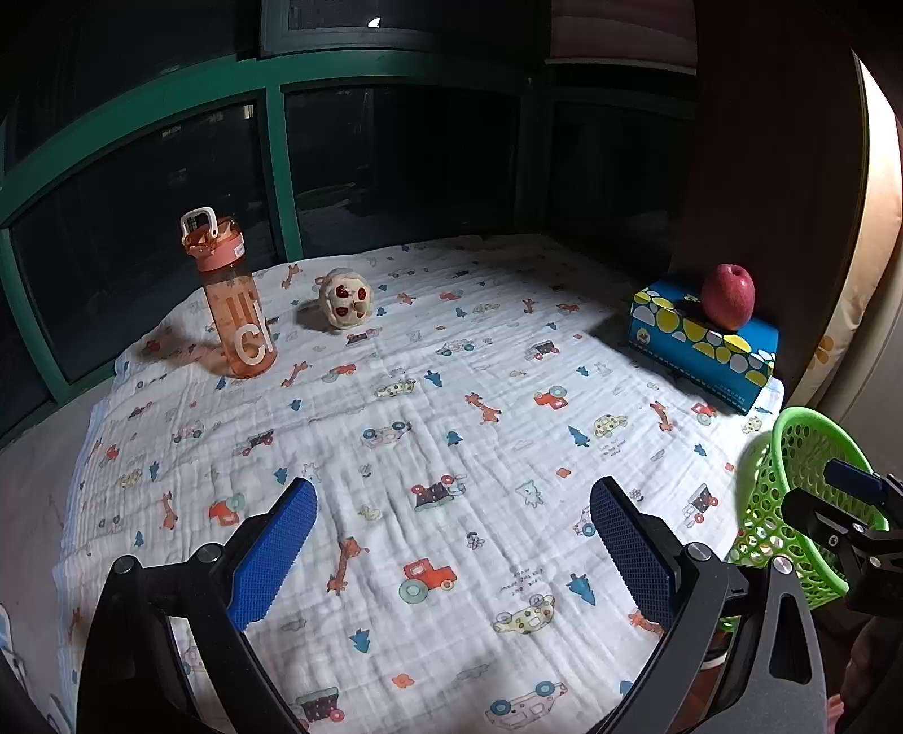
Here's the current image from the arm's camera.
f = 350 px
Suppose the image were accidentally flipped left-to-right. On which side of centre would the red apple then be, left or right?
left
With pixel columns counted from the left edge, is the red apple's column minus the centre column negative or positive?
positive
